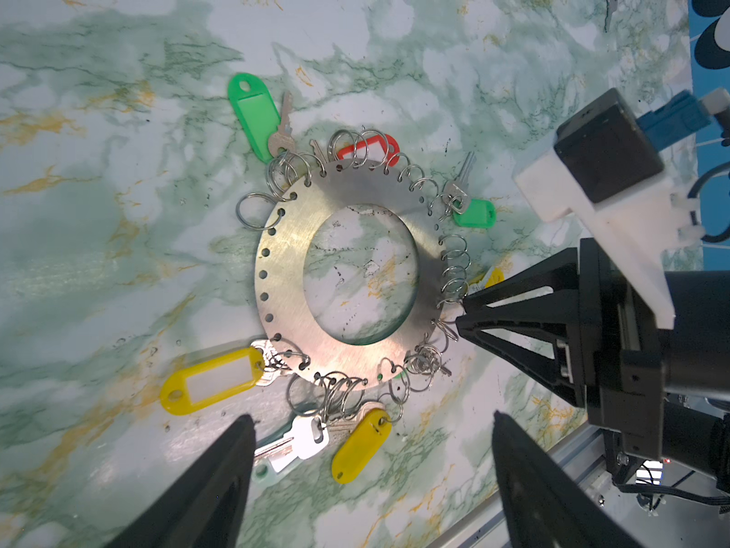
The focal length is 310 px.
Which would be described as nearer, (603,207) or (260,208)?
(603,207)

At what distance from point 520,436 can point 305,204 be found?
15.0cm

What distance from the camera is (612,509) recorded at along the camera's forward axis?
0.363 meters

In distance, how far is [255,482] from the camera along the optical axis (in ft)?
0.592

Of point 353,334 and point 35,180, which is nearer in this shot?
point 35,180

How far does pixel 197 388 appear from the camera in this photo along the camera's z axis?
16.0 cm

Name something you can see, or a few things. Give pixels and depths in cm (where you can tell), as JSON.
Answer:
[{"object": "keyring", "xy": [284, 266]}, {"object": "red tag", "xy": [371, 145], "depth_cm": 20.3}, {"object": "yellow tag", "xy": [214, 379], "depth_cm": 16.4}, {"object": "green tag", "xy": [254, 113], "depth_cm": 16.6}]

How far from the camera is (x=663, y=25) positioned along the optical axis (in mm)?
414

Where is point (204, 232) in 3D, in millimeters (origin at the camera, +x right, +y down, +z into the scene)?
(-84, -21, 161)

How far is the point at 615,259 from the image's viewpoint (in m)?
0.126

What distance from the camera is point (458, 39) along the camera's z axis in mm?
234

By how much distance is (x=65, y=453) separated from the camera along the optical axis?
0.142m

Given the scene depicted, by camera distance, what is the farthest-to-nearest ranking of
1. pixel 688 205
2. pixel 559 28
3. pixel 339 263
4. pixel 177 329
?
pixel 559 28, pixel 339 263, pixel 177 329, pixel 688 205

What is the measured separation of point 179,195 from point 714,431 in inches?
21.46

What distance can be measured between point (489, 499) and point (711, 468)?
0.873 feet

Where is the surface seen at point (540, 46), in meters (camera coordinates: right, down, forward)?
(0.172, -0.209, 0.282)

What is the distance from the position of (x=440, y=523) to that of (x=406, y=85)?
0.310 metres

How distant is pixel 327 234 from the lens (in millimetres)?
192
